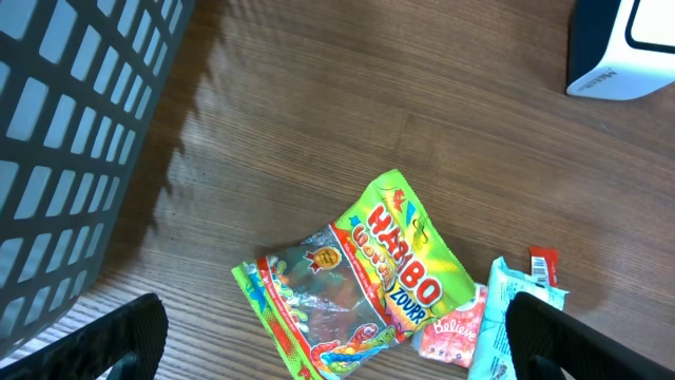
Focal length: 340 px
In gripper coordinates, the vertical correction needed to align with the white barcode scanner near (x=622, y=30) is 68 mm up.
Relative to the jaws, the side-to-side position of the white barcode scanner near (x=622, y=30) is 251 mm right.
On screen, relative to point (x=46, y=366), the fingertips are higher.
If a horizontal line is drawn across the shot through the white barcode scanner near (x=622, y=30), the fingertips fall below it.
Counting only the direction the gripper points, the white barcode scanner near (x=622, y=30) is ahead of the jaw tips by 262 mm.
